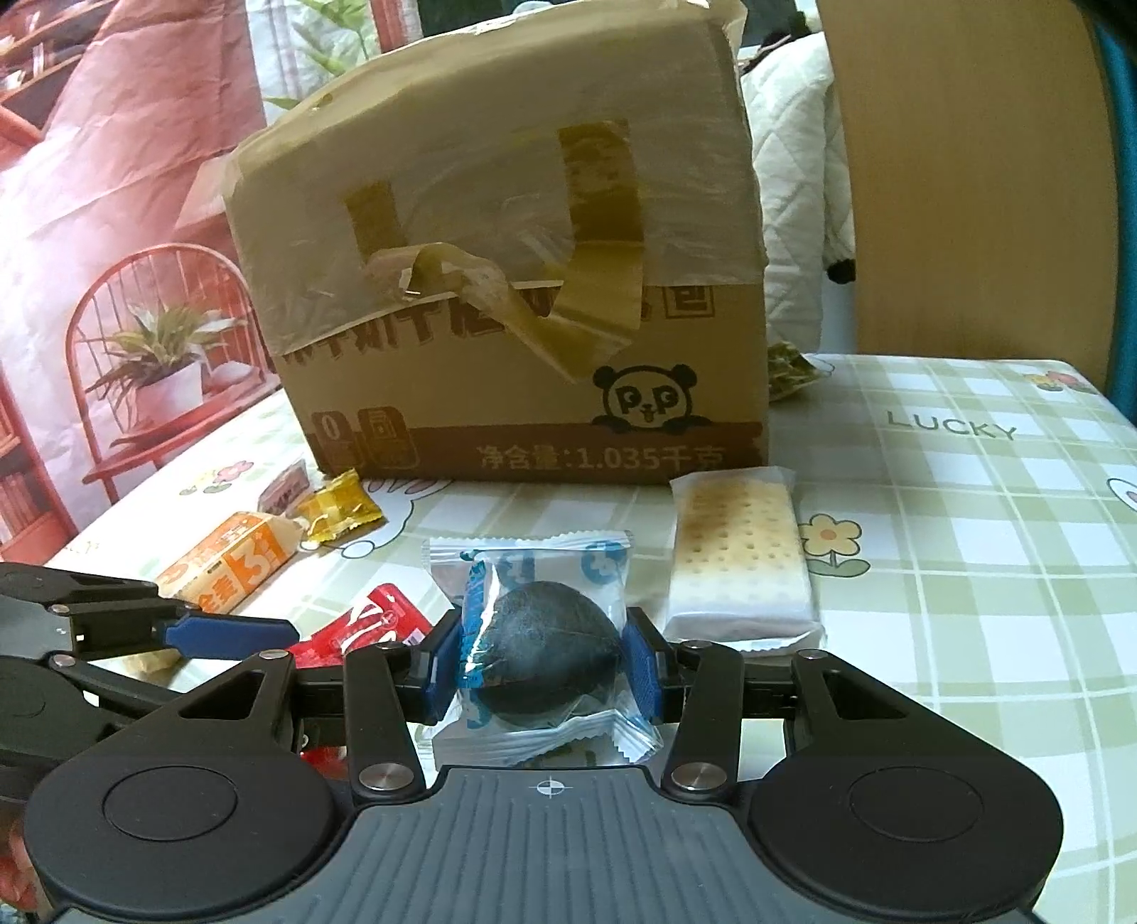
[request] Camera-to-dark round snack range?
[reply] approx. 11.9 centimetres
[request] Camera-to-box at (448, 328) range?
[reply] approx. 25.2 centimetres
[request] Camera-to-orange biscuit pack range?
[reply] approx. 24.5 centimetres
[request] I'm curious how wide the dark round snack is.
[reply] approx. 3.3 centimetres
